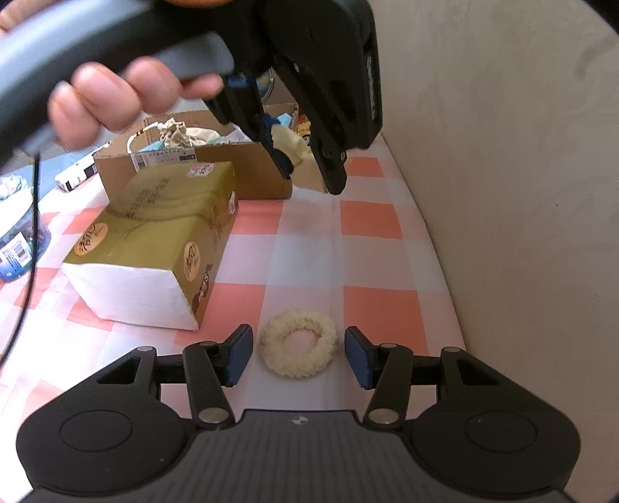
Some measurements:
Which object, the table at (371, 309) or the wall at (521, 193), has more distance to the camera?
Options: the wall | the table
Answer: the table
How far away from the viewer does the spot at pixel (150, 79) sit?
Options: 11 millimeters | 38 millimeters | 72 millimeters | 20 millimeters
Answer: 72 millimeters
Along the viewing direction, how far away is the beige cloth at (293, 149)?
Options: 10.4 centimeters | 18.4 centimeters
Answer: 18.4 centimeters
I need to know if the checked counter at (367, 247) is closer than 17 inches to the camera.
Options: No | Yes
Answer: Yes
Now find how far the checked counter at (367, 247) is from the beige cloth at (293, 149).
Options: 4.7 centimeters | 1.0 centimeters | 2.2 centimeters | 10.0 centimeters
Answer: 10.0 centimeters
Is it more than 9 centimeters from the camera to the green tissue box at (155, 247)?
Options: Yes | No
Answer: Yes
